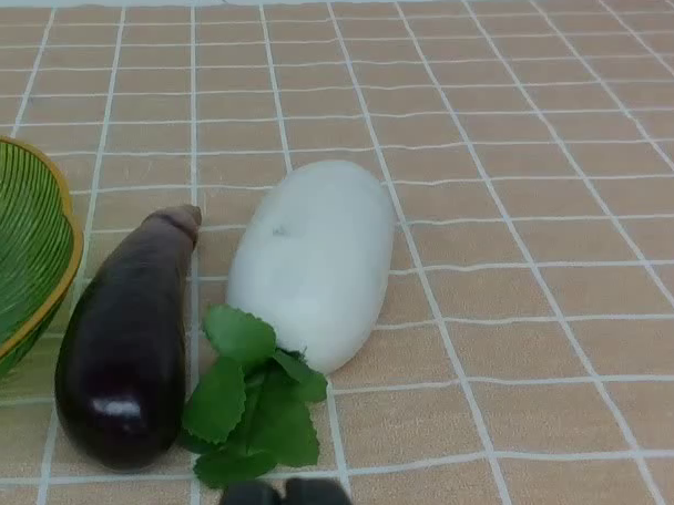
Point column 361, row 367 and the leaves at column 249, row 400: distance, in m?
About 0.057 m, straight-line.
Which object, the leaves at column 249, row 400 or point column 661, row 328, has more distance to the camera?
I think point column 661, row 328.
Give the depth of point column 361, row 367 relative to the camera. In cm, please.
Approximately 37.6 cm.
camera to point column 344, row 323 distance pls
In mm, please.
It's roughly 349 mm from the lens.
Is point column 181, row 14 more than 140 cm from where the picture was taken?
Nope.
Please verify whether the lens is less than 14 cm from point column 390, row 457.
Nope.
